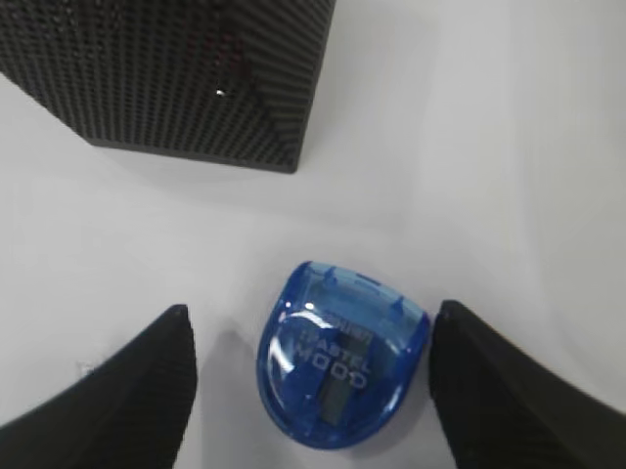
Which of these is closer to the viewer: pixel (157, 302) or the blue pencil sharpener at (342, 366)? blue pencil sharpener at (342, 366)
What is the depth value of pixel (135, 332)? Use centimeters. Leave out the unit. 13.8
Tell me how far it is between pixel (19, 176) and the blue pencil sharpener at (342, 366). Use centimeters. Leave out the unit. 12.5
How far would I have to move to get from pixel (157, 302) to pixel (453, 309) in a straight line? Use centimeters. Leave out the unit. 8.3
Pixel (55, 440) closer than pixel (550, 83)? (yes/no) yes
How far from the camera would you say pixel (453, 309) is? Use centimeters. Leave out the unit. 11.2
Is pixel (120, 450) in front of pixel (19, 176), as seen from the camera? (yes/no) yes
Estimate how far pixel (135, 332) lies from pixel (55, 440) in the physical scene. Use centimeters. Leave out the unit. 7.4
